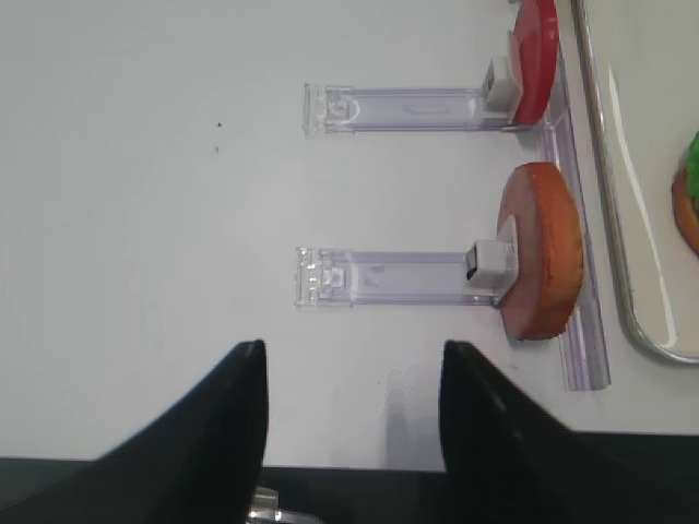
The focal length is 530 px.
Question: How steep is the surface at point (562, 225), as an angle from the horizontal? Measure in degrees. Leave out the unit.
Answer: 6

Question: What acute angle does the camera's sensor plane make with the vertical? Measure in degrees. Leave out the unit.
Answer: 72

